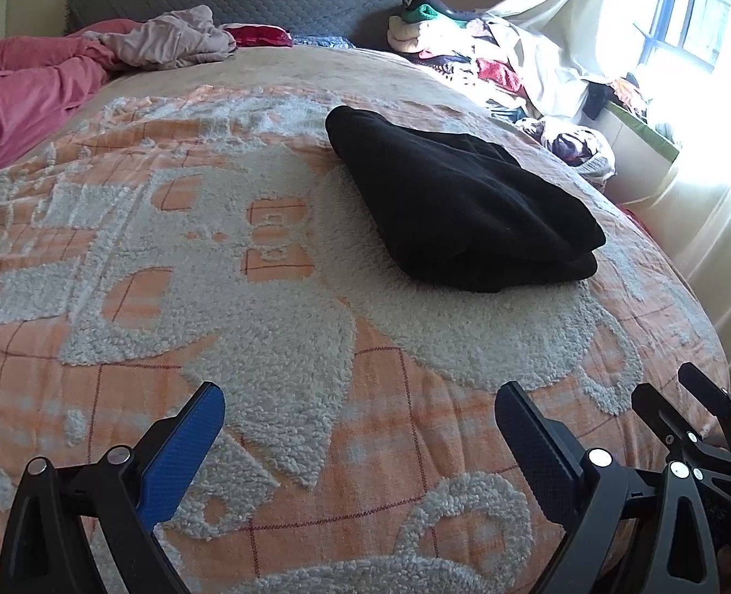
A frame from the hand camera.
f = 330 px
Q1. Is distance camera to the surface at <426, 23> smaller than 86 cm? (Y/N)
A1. N

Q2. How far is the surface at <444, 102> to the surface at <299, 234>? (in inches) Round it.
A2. ~28 in

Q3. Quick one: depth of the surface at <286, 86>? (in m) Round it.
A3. ~0.57 m

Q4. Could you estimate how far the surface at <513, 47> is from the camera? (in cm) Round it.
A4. ~130 cm

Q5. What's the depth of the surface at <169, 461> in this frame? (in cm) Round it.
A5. ~7 cm

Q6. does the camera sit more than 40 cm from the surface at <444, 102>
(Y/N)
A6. Y

